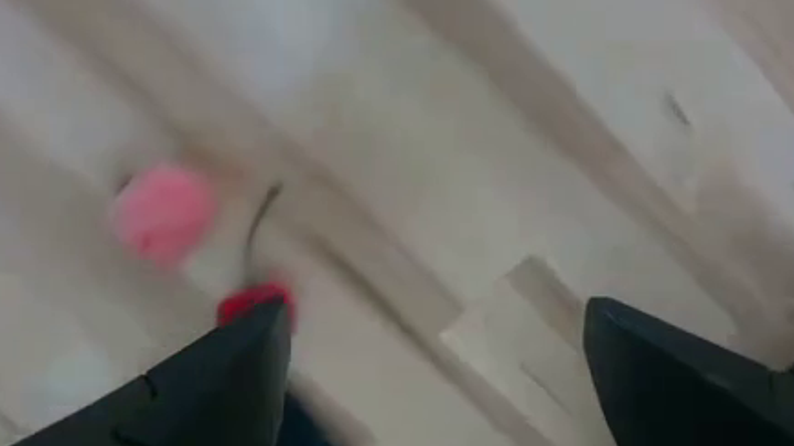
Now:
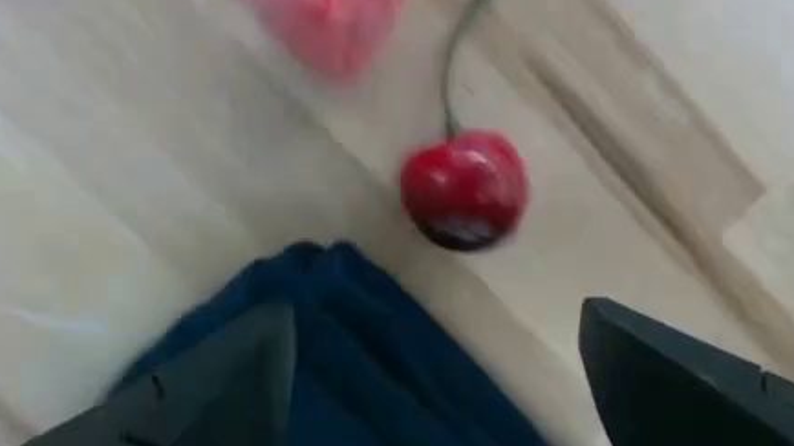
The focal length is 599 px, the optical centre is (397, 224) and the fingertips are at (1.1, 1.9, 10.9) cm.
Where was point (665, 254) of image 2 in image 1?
[404, 348]
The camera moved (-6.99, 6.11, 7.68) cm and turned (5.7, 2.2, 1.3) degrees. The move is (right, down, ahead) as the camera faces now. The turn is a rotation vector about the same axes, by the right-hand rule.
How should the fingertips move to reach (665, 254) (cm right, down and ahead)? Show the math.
Match in image 1: (404, 348)
Lens distortion: small
Without the rotation = (404, 348) rotated by (-5.7, -2.2, -1.3) degrees = (384, 412)
Disparity in x = 384 - 665 = -281 px
Pixels from centre = 384 - 397 = -13 px
Depth = (focal length * move right - pixels from centre * move ahead) / disparity = (599 * (-6.99) - (-13) * 7.68) / (-281) = (-4187.01 - (-99.84)) / (-281) = -4087.17 / (-281) = 14.5 cm
Right of the camera = (x - centre x) * depth / focal length = (665 - 397) * 14.5 / 599 = 6.5 cm
Down from the camera = (y - centre y) * depth / focal length = (254 - 224) * 14.5 / 599 = 0.7 cm
From the fingertips = (right, down, depth) - fingertips = (6.5, 0.7, 14.5) - (1.1, 1.9, 10.9) = (5.4, -1.2, 3.6) cm
Between the fingers? no
